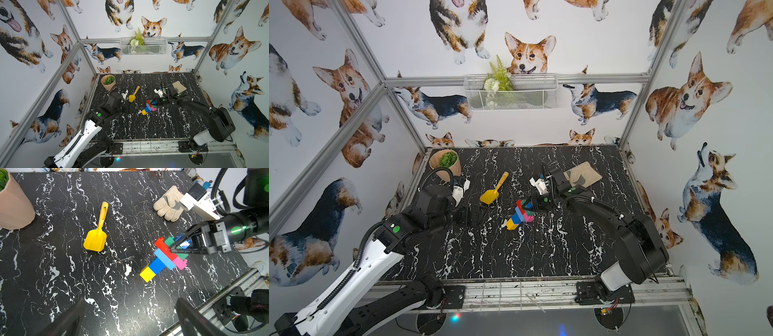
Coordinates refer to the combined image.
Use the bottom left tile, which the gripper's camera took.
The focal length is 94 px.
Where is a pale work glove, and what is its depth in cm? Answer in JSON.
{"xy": [167, 207], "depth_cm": 48.3}
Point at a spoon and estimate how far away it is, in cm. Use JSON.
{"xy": [96, 238], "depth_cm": 33.2}
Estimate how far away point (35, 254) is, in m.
0.29
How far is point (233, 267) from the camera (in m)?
0.48
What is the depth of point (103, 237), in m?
0.35
